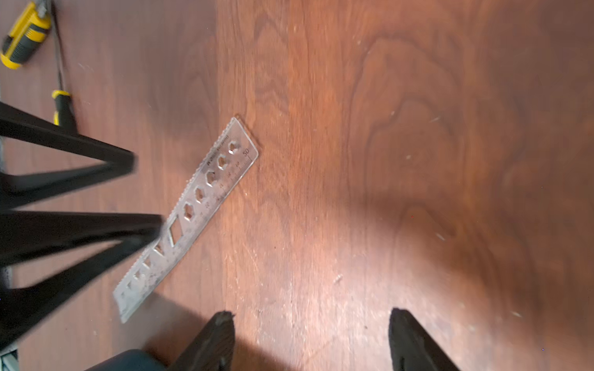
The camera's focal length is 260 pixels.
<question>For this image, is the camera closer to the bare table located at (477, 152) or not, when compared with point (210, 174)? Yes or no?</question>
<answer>Yes.</answer>
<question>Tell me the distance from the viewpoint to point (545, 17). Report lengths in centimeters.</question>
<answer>8.6</answer>
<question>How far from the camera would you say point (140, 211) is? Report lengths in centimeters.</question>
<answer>23.7</answer>
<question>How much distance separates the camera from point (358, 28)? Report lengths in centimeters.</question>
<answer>12.3</answer>
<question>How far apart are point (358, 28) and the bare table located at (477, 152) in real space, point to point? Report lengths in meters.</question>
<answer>0.076</answer>
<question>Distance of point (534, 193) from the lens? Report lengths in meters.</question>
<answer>0.091</answer>
